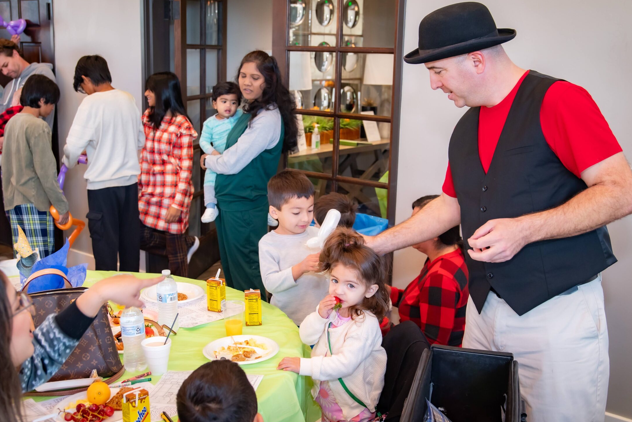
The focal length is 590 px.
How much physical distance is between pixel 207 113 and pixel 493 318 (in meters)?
3.61

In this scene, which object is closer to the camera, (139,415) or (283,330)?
(139,415)

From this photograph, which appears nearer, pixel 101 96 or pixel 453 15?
pixel 453 15

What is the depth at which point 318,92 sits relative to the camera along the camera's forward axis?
356 cm

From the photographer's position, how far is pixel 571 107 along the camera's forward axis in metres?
1.55

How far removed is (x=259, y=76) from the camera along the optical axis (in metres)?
3.16

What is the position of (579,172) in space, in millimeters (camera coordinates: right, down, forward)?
(684, -99, 1542)

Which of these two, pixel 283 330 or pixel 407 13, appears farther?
pixel 407 13

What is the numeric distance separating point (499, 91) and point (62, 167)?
11.4ft

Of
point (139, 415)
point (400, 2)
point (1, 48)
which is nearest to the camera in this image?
point (139, 415)

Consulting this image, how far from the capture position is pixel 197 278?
4893 mm

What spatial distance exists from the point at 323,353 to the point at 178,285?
0.75 m

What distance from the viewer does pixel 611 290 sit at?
263 centimetres

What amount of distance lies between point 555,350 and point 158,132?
2.77m

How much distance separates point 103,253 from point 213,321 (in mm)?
1925

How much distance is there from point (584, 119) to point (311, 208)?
124 centimetres

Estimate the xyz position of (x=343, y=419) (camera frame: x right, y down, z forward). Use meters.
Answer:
(0.09, 0.69, 1.98)

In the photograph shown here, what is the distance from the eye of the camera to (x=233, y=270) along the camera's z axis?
3.24 m

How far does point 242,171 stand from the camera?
3.16 meters

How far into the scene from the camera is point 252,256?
3201 mm

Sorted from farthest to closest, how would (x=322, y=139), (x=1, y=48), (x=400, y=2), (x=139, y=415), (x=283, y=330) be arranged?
1. (x=1, y=48)
2. (x=322, y=139)
3. (x=400, y=2)
4. (x=283, y=330)
5. (x=139, y=415)

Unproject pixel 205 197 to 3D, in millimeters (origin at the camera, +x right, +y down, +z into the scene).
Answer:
(-644, -80, 3471)

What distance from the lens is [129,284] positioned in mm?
1419
